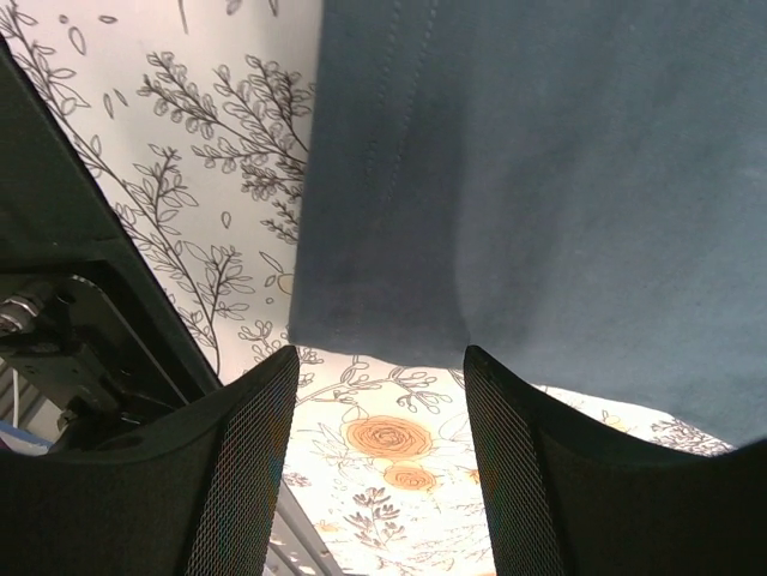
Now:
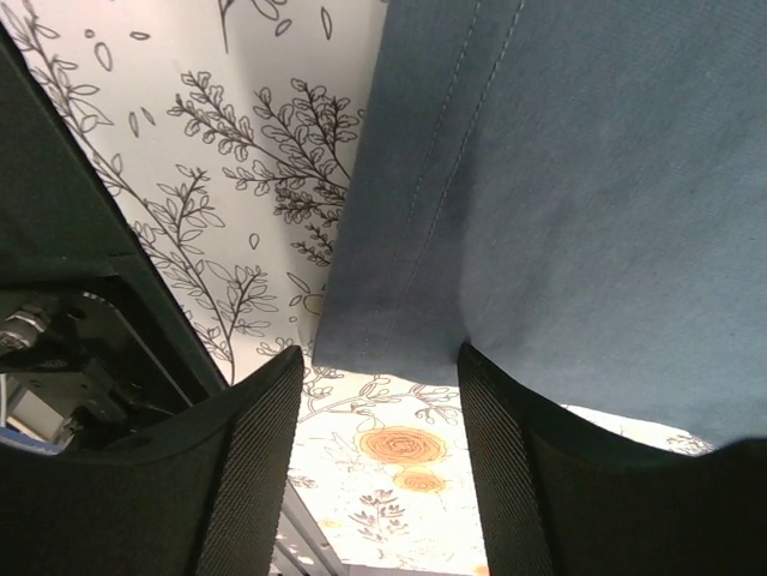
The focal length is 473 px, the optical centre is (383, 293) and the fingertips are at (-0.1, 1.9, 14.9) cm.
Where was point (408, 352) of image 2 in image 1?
[381, 330]
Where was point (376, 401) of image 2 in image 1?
[358, 388]
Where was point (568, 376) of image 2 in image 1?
[542, 354]
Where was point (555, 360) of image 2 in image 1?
[527, 337]
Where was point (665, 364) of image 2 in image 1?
[637, 338]
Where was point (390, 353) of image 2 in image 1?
[363, 331]
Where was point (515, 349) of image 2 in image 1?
[487, 326]
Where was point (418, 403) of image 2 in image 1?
[399, 390]
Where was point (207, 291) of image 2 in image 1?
[187, 273]
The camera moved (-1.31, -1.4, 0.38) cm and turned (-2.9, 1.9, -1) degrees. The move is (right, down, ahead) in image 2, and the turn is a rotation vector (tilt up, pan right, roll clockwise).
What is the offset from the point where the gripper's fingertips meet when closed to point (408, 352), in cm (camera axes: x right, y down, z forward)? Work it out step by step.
Match in image 1: (381, 330)
Lens distortion: small
With the camera's turn undone = (381, 330) rotated by (2.9, -1.9, 1) degrees = (365, 306)
Shift in y = 306 − 352 = -46 px
Pixels from centre = 306 − 293 = 13 px
Depth = (focal length × move down − pixels from centre × move ahead) ÷ shift = (473 × (-1.4) − 13 × 0.38) ÷ (-46) = (-662.2 − 4.94) ÷ (-46) = -667.14 ÷ (-46) = 14.5 cm
Right of the camera = (x − centre x) × depth ÷ focal length = (408 − 383) × 14.5 ÷ 473 = 0.8 cm
Down from the camera = (y − centre y) × depth ÷ focal length = (352 − 293) × 14.5 ÷ 473 = 1.8 cm
From the fingertips = (right, down, depth) − fingertips = (0.8, 1.8, 14.5) − (-0.1, 1.9, 14.9) = (0.9, -0.1, -0.4) cm
If I closed now, would that point be between the fingertips? yes
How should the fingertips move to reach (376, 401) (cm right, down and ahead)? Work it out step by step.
Match in image 1: (358, 388)
Lens distortion: small
With the camera's turn undone = (358, 388) rotated by (2.9, -1.9, 1) degrees = (341, 363)
Shift in y = 363 − 401 = -38 px
Pixels from centre = 363 − 293 = 70 px
Depth = (focal length × move down − pixels from centre × move ahead) ÷ shift = (473 × (-1.4) − 70 × 0.38) ÷ (-38) = (-662.2 − 26.6) ÷ (-38) = -688.8 ÷ (-38) = 18.1 cm
Right of the camera = (x − centre x) × depth ÷ focal length = (376 − 383) × 18.1 ÷ 473 = -0.3 cm
Down from the camera = (y − centre y) × depth ÷ focal length = (401 − 293) × 18.1 ÷ 473 = 4.1 cm
From the fingertips = (right, down, depth) − fingertips = (-0.3, 4.1, 18.1) − (-0.1, 1.9, 14.9) = (-0.2, 2.2, 3.2) cm
If I closed now, would that point be between the fingertips? no
